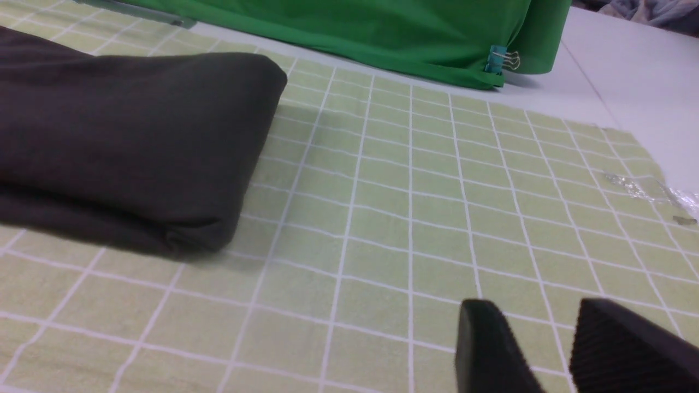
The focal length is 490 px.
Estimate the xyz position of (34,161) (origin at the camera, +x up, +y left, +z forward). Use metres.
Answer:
(0.026, 0.196, 0.300)

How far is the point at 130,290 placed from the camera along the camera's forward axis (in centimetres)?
28.4

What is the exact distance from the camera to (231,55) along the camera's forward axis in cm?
43.7

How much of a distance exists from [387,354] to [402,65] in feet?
1.461

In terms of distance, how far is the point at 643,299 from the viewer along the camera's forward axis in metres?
0.370

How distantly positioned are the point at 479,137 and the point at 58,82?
391 mm

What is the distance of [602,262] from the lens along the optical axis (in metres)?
0.398

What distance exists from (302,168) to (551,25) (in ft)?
1.399

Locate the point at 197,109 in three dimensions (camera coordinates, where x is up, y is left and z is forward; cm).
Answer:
(7.1, 12.0, 36.9)

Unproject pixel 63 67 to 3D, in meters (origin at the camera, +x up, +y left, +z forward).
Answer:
(0.103, 0.222, 0.372)

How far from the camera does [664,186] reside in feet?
1.734

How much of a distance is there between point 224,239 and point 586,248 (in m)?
0.288

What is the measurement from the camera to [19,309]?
0.851 feet

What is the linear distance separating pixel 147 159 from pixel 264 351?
5.76 inches

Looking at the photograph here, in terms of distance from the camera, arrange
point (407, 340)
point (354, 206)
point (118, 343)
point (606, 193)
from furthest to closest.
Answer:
1. point (606, 193)
2. point (354, 206)
3. point (407, 340)
4. point (118, 343)

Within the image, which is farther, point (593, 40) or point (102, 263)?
point (593, 40)

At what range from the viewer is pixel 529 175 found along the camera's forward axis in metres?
0.491

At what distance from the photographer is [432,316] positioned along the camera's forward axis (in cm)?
31.4

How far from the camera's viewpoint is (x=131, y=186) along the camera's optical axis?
0.304 meters

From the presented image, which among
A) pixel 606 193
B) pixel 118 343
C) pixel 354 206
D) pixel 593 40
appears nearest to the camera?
pixel 118 343

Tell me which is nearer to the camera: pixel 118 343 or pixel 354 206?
pixel 118 343

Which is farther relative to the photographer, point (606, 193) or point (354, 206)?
point (606, 193)

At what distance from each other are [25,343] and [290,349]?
0.130 metres
